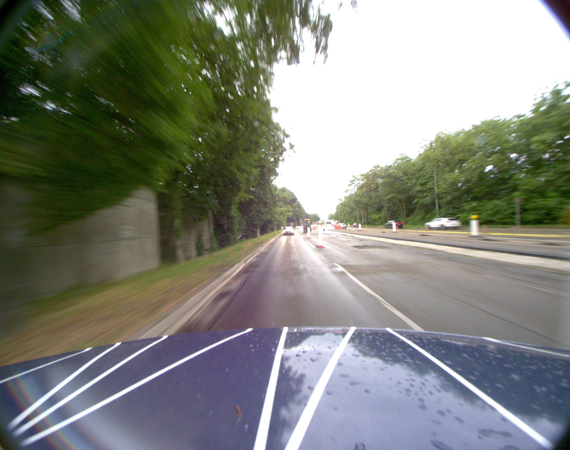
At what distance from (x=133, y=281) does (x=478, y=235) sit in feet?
73.9

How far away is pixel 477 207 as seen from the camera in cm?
2610

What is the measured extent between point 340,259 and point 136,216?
8356 millimetres

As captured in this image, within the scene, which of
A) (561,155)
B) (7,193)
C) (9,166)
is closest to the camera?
(9,166)

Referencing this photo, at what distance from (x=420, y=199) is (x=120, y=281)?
42270mm

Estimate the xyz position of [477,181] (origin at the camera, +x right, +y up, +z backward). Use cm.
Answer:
(2721, 649, -2849)

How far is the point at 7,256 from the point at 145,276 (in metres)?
4.24

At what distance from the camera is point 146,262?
773 centimetres

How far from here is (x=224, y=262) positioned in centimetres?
839

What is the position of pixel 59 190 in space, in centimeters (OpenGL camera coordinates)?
(-629, 103, -554)

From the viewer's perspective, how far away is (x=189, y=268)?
25.8ft

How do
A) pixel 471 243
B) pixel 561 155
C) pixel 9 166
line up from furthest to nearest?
1. pixel 561 155
2. pixel 471 243
3. pixel 9 166

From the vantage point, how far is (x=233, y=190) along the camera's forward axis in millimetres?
14186

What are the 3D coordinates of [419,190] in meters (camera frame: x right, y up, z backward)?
(23.59, 6.53, -35.30)

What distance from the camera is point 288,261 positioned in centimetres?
923

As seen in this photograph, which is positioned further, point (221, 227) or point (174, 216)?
point (221, 227)

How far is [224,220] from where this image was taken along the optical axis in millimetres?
18703

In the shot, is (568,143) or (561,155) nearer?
(568,143)

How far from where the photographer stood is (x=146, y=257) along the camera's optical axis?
773cm

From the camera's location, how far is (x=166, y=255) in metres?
9.63

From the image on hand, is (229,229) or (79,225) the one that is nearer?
(79,225)

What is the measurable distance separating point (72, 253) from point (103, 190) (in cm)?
203

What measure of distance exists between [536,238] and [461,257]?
26.9 feet
